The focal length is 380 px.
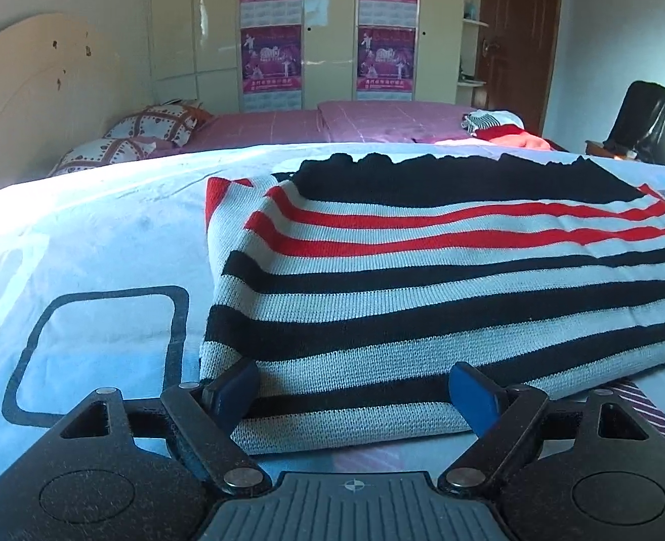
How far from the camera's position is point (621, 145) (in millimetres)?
2007

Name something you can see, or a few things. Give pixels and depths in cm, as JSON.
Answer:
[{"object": "striped knit sweater", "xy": [431, 282], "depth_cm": 18.6}, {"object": "bed", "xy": [102, 241], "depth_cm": 26.1}]

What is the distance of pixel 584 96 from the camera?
2495 mm

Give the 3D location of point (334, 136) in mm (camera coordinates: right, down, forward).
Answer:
(2, -485, 1320)

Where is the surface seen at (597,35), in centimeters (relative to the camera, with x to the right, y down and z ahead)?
(213.2, -197.8, 211.9)

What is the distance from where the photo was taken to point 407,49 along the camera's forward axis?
2.196 m

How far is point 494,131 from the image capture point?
1302 millimetres

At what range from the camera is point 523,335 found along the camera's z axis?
0.158 m

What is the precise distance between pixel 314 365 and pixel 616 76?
3338 millimetres

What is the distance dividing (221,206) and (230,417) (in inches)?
7.36

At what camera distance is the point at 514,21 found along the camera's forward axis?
247.0cm

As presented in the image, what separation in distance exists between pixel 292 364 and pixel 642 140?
2.847 meters

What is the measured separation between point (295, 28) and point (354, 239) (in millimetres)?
2366

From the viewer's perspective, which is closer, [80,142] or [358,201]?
[358,201]

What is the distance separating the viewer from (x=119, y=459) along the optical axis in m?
0.061

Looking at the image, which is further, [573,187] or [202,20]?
[202,20]

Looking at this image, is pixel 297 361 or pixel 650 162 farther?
pixel 650 162

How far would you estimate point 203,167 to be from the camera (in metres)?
0.375
